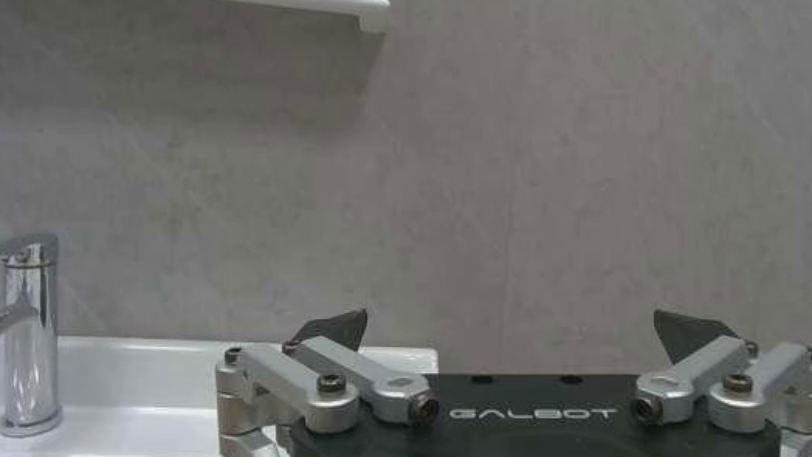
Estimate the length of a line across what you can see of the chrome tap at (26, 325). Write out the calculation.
Actual span ≈ 19.3 cm
Edges: (25, 236), (29, 434)
Span in pixels = √((29 − 25)² + (434 − 236)²) = 198 px
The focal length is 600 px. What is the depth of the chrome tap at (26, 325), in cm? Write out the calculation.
Distance = focal length × actual span ÷ span in pixels = 600 × 19.3 ÷ 198 = 58.5 cm
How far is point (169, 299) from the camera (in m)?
0.66
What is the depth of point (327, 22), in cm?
67.2
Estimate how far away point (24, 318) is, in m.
0.55
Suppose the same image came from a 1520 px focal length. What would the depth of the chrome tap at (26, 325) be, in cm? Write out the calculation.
Distance = focal length × actual span ÷ span in pixels = 1520 × 19.3 ÷ 198 = 148.2 cm
